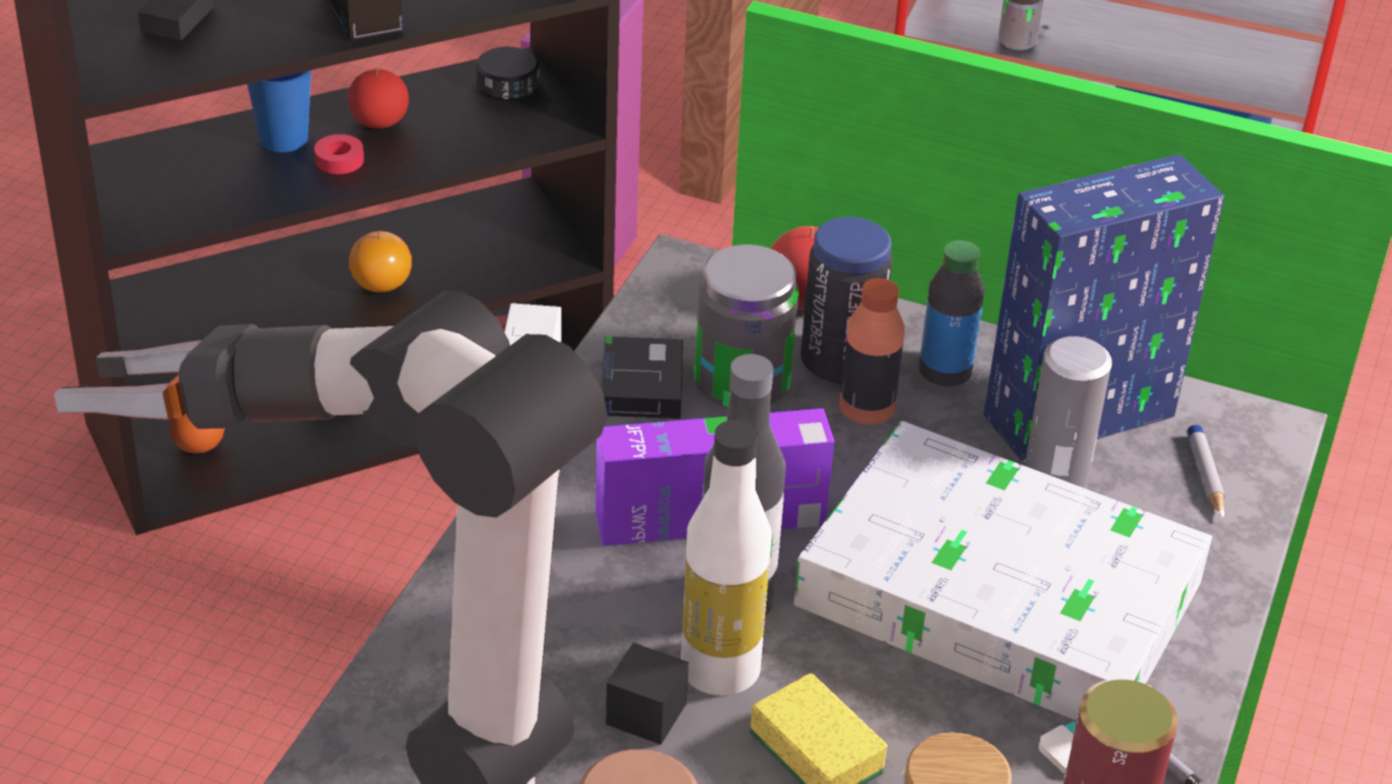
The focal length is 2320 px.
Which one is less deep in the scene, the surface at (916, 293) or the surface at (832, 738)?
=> surface at (832, 738)
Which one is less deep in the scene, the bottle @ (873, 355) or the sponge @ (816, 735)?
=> sponge
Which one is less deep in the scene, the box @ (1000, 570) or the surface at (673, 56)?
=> box @ (1000, 570)
